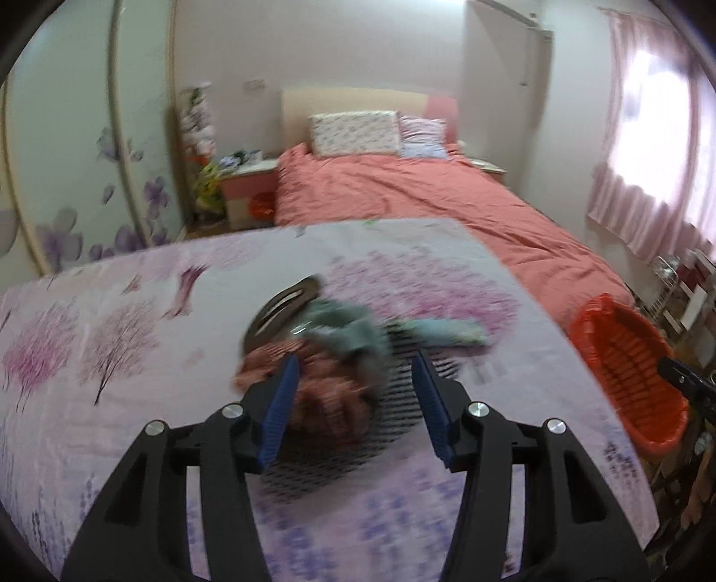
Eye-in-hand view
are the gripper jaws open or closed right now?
open, nothing held

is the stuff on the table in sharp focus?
No, the items on the table look soft and blurry.

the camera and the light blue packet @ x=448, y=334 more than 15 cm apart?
yes

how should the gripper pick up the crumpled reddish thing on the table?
gently, with a light pinch

